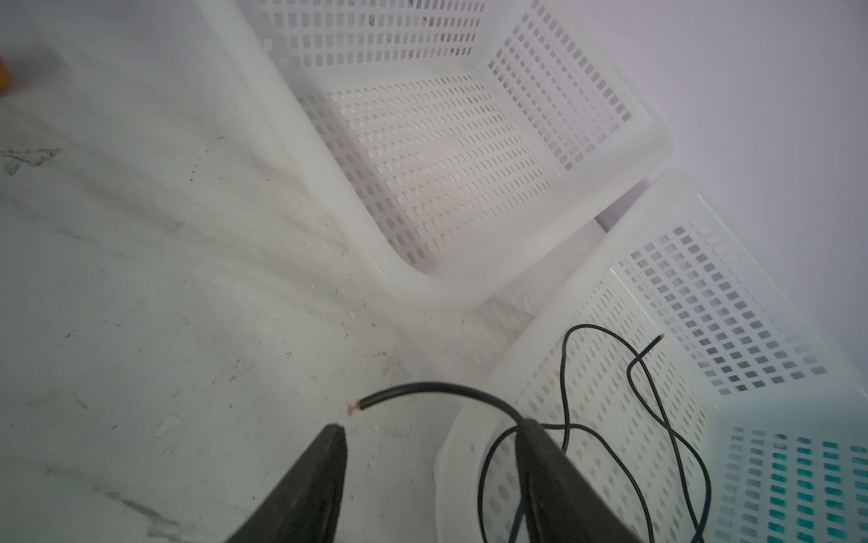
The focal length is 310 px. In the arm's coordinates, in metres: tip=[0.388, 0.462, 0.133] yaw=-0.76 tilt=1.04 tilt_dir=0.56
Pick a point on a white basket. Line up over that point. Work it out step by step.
White basket: at (459, 121)
Spot straight below the gripper: (354, 443)
Error right in the picture: about 0.077 m
Error up in the picture: about 0.287 m
Picture right, in the arm's axes = (cos(yaw), sin(yaw)) = (cos(-0.76), sin(-0.76)) = (0.725, -0.689)
Picture up, in the arm's axes = (-sin(yaw), cos(yaw)) = (0.689, 0.725)
Move = error right * picture right + error up * picture up = 0.077 * (0.725, -0.689) + 0.287 * (0.689, 0.725) = (0.254, 0.155) m
New position = tip + move = (0.388, 0.462) + (0.254, 0.155) = (0.642, 0.617) m
Distance to move = sqrt(0.254^2 + 0.155^2) = 0.298 m
Lined up before the move (within 0.02 m)? 0.298 >= 0.02, so no
